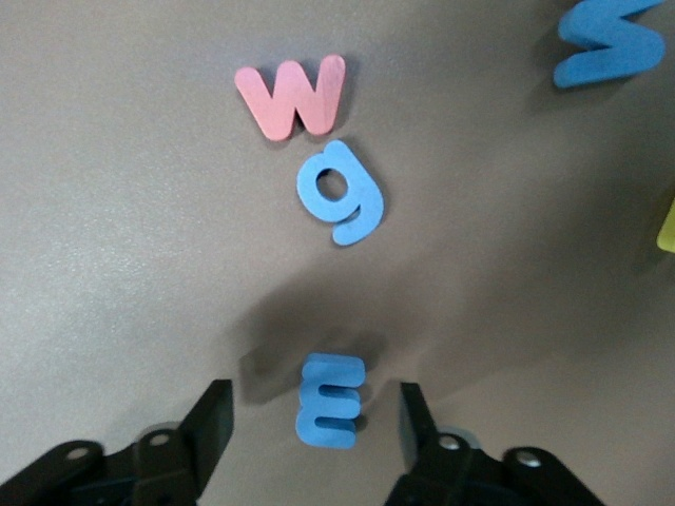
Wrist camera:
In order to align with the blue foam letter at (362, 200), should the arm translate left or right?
right
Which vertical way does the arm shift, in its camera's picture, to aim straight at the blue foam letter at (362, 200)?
up
